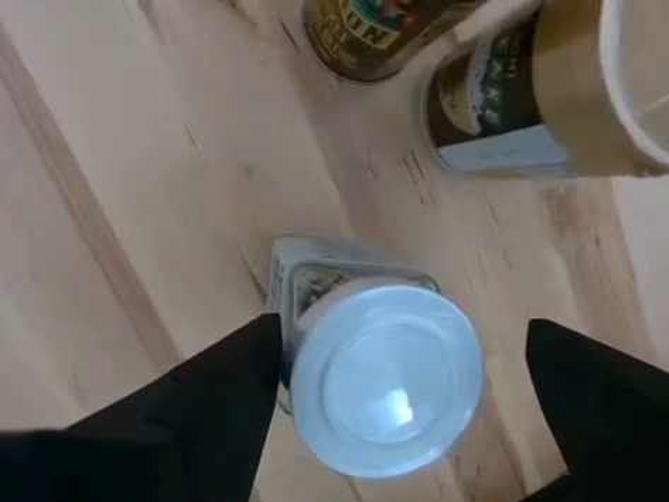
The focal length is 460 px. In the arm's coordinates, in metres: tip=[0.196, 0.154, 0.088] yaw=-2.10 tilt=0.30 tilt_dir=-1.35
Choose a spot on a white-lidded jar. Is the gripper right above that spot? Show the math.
White-lidded jar: at (382, 351)
Spot straight below the gripper: (408, 336)
Gap right in the picture ≈ -0.008 m
Gap up in the picture ≈ 0.000 m
Picture right, in the arm's axes = (cos(yaw), sin(yaw)) = (cos(-2.10), sin(-2.10)) = (-0.505, -0.863)
Picture up, in the arm's axes = (-sin(yaw), cos(yaw)) = (0.863, -0.505)
Move = gap right * picture right + gap up * picture up = -0.008 * (-0.505, -0.863) + 0.000 * (0.863, -0.505) = (0.004, 0.007) m
Target = tip + move = (0.196, 0.154) + (0.004, 0.007) = (0.200, 0.161) m
Length of the move = sqrt(0.004^2 + 0.007^2) = 0.008 m
Lined up (within 0.02 m)? 0.008 < 0.02, so yes
